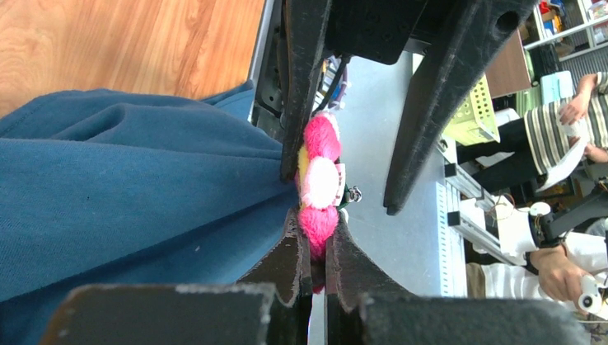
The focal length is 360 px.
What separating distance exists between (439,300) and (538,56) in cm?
464.0

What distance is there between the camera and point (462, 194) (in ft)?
2.66

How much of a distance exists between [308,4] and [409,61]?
691 millimetres

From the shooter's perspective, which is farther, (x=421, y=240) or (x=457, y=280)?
(x=457, y=280)

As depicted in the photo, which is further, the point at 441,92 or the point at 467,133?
the point at 467,133

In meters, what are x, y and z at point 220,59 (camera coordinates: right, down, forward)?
(-0.087, -0.118, 0.376)

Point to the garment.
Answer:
(115,186)

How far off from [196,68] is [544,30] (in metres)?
4.61

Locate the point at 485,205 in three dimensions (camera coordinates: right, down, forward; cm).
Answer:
(45.3, 8.1, 86.0)

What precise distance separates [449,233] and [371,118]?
0.31 m

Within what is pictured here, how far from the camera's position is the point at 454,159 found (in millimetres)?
794

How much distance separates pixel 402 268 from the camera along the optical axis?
21.65 inches

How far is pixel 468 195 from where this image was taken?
0.81 meters

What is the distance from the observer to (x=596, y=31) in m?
3.50

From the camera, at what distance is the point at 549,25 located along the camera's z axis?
12.302ft

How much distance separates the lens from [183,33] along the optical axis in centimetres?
35.0

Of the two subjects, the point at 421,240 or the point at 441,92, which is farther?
the point at 421,240

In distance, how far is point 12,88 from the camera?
0.799ft
